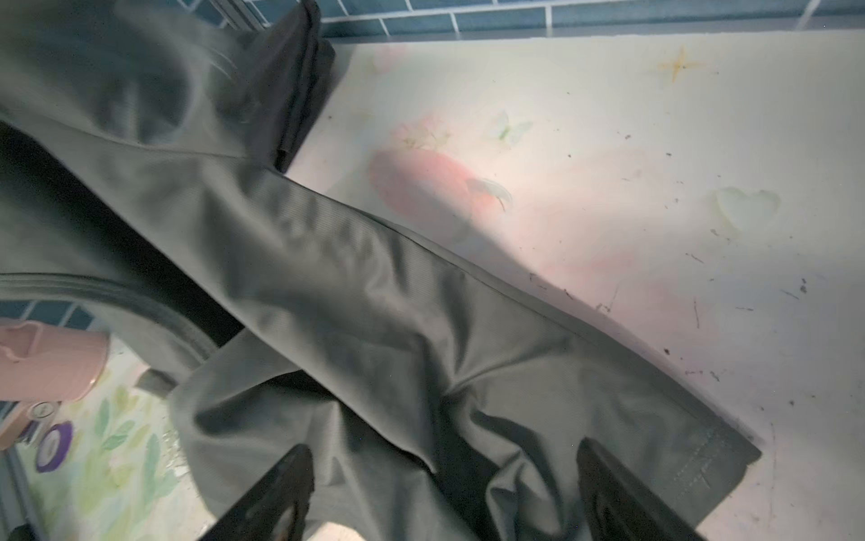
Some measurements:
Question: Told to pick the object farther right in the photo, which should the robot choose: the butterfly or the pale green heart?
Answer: the pale green heart

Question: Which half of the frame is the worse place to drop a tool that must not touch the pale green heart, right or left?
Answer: right

